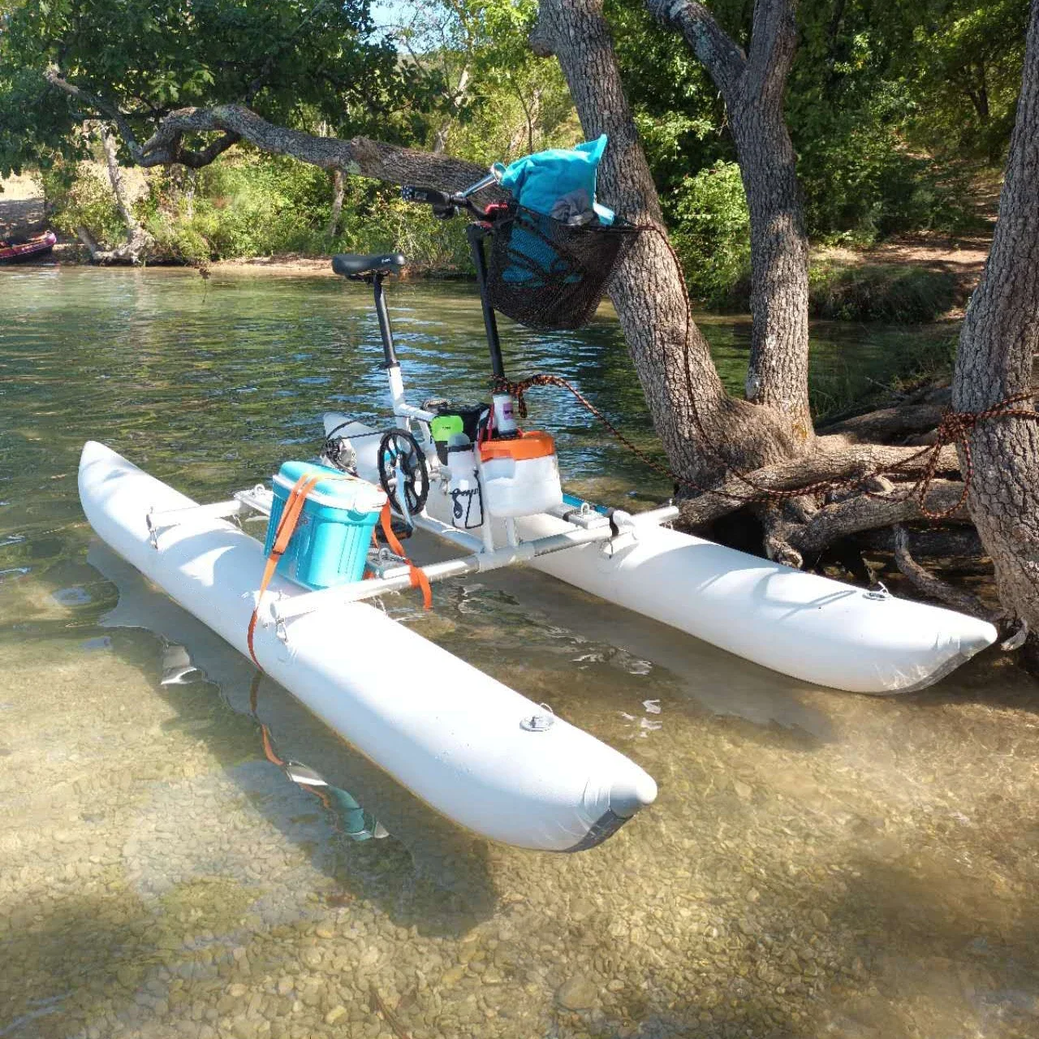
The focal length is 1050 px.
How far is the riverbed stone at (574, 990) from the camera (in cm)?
286.9
